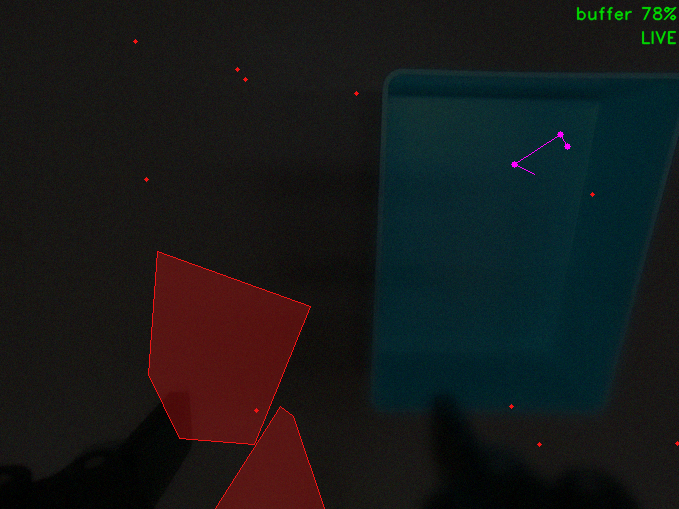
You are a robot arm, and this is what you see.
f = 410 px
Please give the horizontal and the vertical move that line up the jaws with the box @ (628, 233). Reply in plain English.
280 mm right and 55 mm up in the tool frame.

